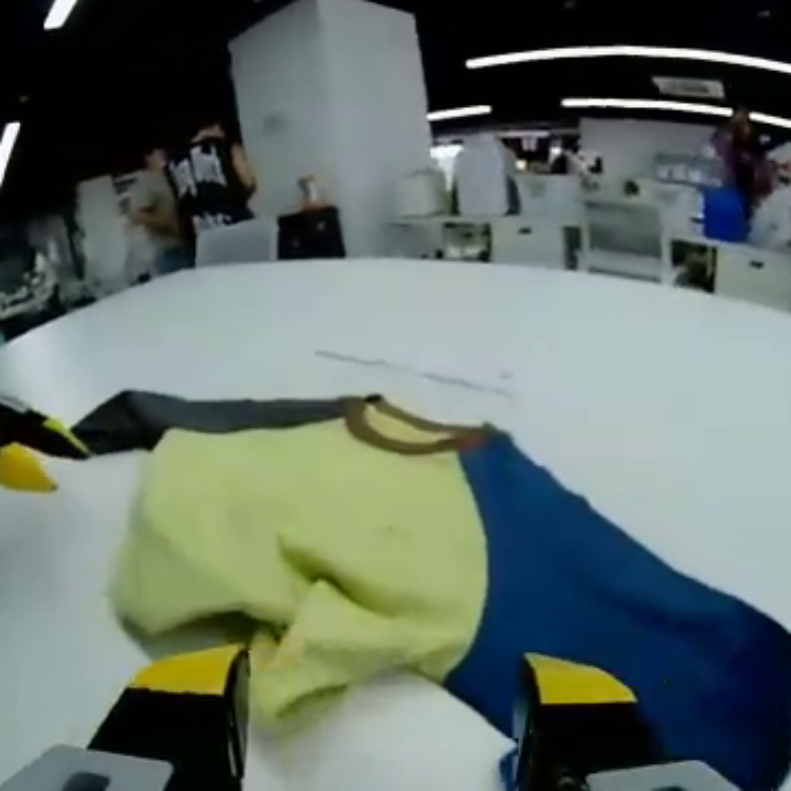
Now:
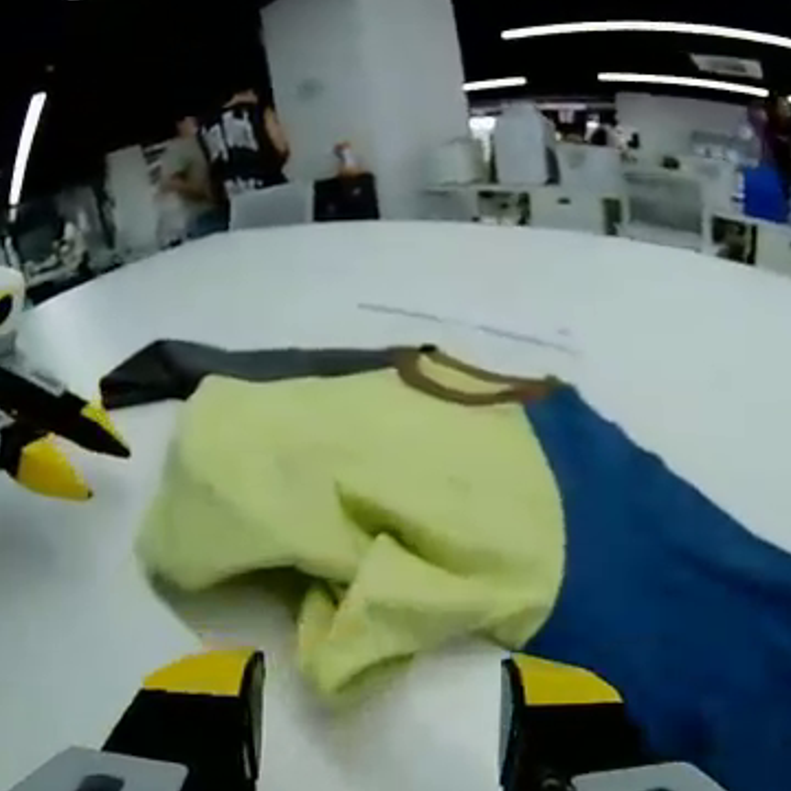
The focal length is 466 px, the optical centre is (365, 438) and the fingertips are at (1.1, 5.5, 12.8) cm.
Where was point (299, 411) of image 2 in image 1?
[254, 462]
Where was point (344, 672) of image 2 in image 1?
[283, 699]
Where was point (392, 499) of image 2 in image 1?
[330, 551]
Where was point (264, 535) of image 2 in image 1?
[216, 583]
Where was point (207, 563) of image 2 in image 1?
[168, 610]
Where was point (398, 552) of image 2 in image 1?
[334, 597]
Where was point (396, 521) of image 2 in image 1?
[333, 570]
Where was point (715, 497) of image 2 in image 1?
[636, 535]
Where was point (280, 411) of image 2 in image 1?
[236, 462]
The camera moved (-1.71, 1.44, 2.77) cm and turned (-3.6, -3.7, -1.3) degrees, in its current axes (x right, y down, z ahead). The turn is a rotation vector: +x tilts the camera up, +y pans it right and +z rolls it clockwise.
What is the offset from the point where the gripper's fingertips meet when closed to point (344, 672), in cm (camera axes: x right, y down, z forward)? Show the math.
In image 1: (283, 699)
Lens distortion: too large to triangulate
Depth ~ 14.4 cm
Right of the camera ~ -0.7 cm
Down from the camera ~ 7.9 cm
Offset = (right, down, depth) - fingertips = (-0.7, 7.9, 14.4) - (1.1, 5.5, 12.8) = (-1.8, 2.4, 1.6) cm
If I closed now, would that point be between the fingertips? no
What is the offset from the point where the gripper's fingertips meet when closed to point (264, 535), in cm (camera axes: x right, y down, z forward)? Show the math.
In image 1: (216, 583)
Lens distortion: too large to triangulate
Depth ~ 18.5 cm
Right of the camera = (x - centre x) * depth / focal length = (264 - 365) * 18.5 / 466 = -4.0 cm
Down from the camera = (y - centre y) * depth / focal length = (535 - 438) * 18.5 / 466 = 3.9 cm
Offset = (right, down, depth) - fingertips = (-4.0, 3.9, 18.5) - (1.1, 5.5, 12.8) = (-5.1, -1.6, 5.7) cm
If I closed now, would that point be between the fingertips? no
